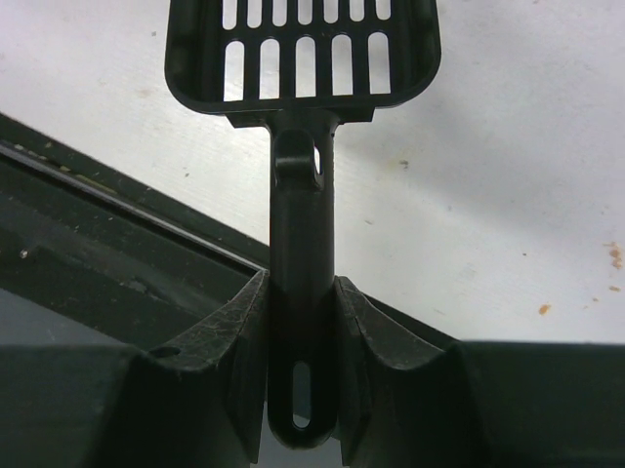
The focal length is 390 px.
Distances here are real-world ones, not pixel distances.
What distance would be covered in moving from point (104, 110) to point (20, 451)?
300mm

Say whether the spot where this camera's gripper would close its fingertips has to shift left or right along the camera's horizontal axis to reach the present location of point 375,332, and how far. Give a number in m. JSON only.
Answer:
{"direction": "right", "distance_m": 0.018}

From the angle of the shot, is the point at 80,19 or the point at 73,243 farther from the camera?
the point at 73,243

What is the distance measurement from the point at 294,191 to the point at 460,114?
168 millimetres

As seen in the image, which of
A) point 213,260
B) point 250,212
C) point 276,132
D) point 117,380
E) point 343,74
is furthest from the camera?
point 213,260

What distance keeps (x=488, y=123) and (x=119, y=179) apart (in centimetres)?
27.2

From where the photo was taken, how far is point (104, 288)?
346mm

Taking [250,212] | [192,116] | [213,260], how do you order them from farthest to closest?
[213,260] → [250,212] → [192,116]

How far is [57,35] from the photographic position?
260 mm

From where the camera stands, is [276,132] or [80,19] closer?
[276,132]

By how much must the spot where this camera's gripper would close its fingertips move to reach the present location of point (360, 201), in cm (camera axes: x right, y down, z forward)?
(3.9, -4.1, 12.9)

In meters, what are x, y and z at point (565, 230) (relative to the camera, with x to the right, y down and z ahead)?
(0.178, -0.001, 0.266)

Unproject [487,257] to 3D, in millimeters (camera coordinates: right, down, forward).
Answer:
(131, 19, 283)

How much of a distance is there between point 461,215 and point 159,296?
0.260 m

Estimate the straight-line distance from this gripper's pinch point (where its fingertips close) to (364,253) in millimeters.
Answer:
153

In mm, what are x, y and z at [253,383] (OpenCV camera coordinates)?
(-14, 36, 91)

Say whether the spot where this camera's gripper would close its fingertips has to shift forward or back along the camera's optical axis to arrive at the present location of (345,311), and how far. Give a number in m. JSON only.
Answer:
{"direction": "back", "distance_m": 0.047}

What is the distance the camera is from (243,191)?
289mm

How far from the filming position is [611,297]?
0.924ft

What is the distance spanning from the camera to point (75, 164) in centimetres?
30.2

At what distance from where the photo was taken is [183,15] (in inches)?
5.54

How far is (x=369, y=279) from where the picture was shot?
1.002 feet

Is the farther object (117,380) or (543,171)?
(543,171)

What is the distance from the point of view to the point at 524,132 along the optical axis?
0.243 metres

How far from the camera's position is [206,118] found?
269mm

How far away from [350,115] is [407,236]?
164 mm

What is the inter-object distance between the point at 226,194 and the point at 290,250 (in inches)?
7.07
